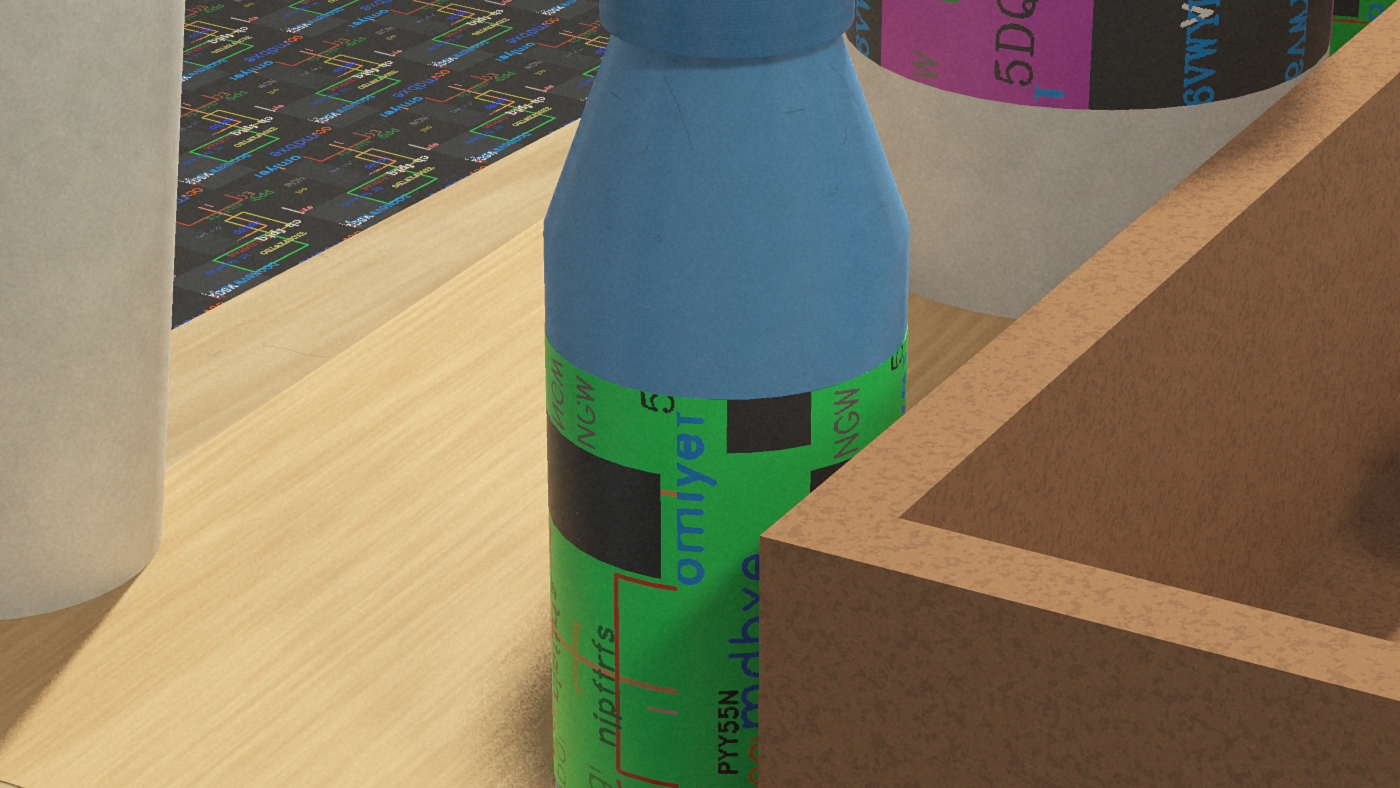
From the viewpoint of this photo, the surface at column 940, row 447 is 408 millimetres away.
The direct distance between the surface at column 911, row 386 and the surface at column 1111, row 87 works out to 61 millimetres.
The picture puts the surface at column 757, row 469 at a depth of 419 millimetres.
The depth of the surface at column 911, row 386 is 600 millimetres.
